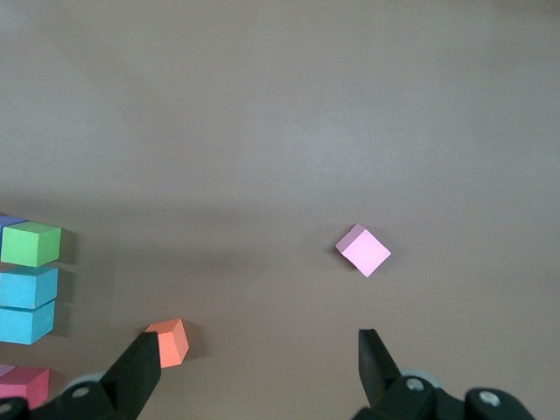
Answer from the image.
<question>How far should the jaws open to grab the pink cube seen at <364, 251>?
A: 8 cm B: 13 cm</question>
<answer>A: 8 cm</answer>
